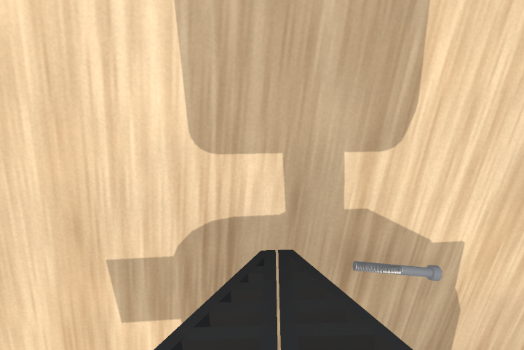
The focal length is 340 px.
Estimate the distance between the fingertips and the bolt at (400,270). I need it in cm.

3.8 cm

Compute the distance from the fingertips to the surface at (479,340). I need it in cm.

8.3 cm

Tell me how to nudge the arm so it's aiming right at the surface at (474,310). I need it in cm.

6.9 cm right, 2.4 cm down

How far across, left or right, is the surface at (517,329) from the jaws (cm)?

8.7 cm right

